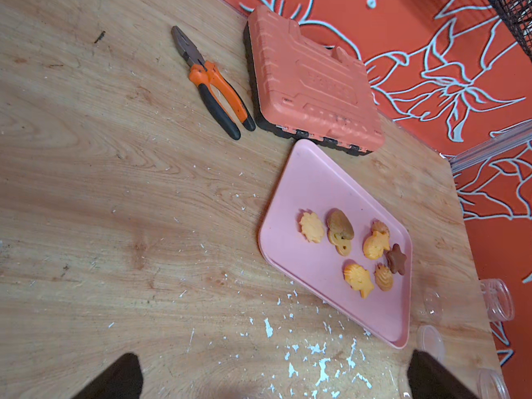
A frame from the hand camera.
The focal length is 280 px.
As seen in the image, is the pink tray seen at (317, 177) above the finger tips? Yes.
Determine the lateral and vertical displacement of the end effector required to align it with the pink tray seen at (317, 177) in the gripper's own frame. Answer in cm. It's 7.6 cm to the right and 7.4 cm down.
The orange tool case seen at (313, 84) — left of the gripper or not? no
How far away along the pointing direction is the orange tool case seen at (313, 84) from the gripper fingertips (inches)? 16.6 in more.
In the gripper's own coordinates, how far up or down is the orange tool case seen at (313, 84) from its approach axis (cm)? Go 5.9 cm up.
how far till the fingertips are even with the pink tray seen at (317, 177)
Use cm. Roughly 37.4 cm.
